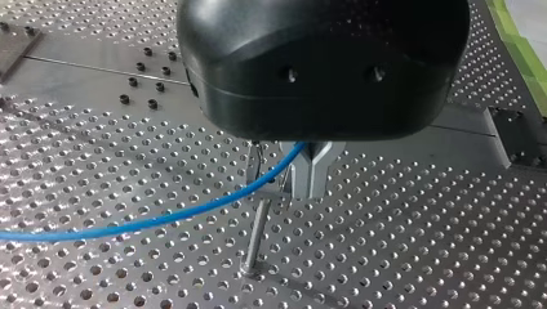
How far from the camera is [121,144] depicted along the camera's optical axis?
0.393m

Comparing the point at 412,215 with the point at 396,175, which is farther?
the point at 396,175

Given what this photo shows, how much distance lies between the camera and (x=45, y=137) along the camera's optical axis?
0.385 m

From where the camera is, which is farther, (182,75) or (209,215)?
(182,75)

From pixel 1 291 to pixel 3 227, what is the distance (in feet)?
0.186

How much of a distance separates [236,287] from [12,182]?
22.0cm

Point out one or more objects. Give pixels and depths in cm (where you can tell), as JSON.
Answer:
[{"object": "blue cable", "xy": [129, 225]}, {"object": "thin post", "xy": [257, 225], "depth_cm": 27.7}]

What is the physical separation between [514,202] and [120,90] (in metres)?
0.451

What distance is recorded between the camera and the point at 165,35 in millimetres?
521

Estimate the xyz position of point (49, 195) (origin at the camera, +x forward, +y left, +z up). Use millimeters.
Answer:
(346, 199, -28)

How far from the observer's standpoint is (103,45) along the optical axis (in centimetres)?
48.8

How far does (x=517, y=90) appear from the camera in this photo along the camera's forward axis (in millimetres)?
571

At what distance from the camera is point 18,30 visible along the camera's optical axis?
1.549 feet

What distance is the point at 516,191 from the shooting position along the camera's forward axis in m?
0.440

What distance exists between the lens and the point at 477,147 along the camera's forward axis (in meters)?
0.477

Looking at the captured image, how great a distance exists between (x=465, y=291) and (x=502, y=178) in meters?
0.167

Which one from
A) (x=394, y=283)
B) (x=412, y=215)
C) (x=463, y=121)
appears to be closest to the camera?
(x=394, y=283)

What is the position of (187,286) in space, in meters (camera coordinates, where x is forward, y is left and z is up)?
(0.312, 0.071, -0.098)
